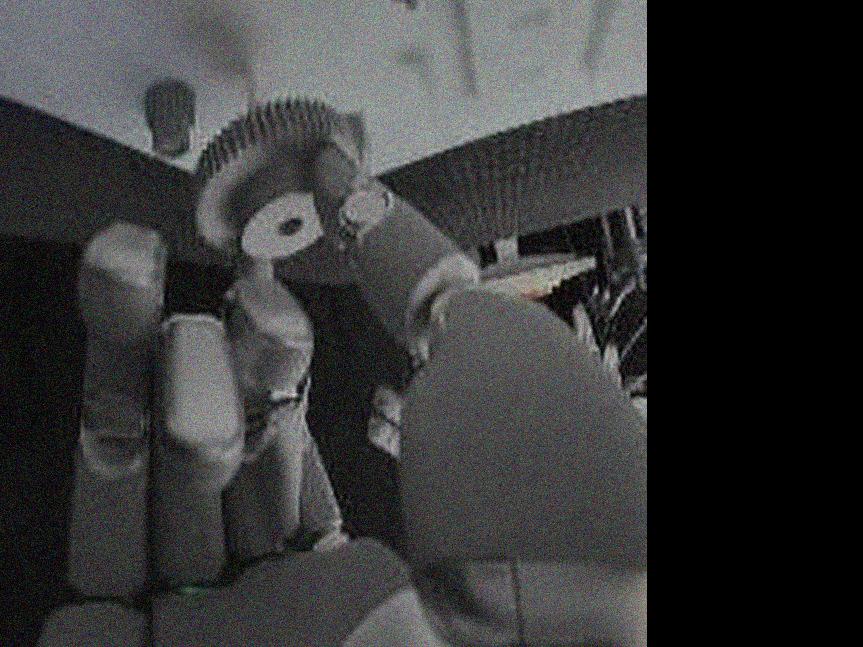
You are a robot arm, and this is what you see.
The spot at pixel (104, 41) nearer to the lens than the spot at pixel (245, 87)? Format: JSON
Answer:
{"value": true}
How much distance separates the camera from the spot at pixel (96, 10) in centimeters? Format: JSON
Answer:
{"value_cm": 9.8}
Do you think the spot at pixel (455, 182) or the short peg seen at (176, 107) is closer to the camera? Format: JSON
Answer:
{"value": "short peg seen at (176, 107)"}
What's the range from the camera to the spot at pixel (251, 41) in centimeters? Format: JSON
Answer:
{"value_cm": 13.2}
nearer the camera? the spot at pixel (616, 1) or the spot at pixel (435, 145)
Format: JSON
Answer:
{"value": "spot at pixel (616, 1)"}
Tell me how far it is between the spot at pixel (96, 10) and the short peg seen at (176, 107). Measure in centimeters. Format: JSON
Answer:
{"value_cm": 4.8}
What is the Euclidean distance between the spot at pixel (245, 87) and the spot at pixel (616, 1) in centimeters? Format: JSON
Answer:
{"value_cm": 16.1}
